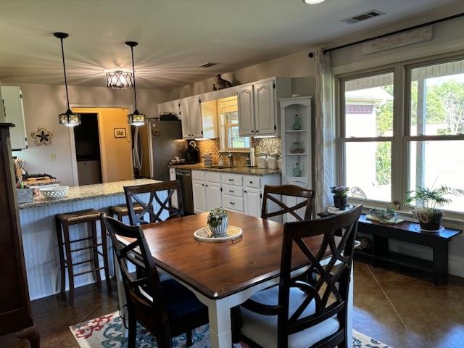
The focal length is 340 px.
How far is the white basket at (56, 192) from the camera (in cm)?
311.7
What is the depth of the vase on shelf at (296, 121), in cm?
441.0
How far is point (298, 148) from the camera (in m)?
4.477
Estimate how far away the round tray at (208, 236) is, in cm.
209.0
